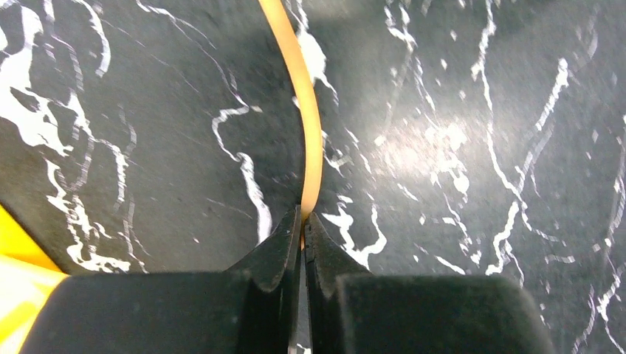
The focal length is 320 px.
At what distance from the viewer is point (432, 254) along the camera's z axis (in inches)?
6.17

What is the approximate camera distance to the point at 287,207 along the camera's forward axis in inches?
5.92

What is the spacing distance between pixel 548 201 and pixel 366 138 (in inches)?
3.55

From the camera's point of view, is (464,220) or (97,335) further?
(464,220)

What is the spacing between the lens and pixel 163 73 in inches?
5.12

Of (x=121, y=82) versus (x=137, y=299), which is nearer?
(x=137, y=299)

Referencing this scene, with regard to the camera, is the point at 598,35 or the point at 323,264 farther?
the point at 598,35

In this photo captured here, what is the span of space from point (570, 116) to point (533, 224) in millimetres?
51

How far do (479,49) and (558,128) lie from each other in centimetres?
4.9

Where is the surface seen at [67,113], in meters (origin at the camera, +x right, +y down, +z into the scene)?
(-0.104, -0.029, 0.137)

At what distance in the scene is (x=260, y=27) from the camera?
123 millimetres

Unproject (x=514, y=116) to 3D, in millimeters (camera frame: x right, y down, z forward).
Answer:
(86, -27, 131)

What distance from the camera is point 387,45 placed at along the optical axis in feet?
0.405

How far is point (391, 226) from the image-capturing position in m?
0.152

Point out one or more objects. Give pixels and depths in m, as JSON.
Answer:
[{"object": "black marbled counter", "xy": [480, 221], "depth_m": 0.149}]

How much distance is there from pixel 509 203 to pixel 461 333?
139 mm

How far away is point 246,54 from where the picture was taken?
0.126 meters

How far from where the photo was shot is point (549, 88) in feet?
0.416
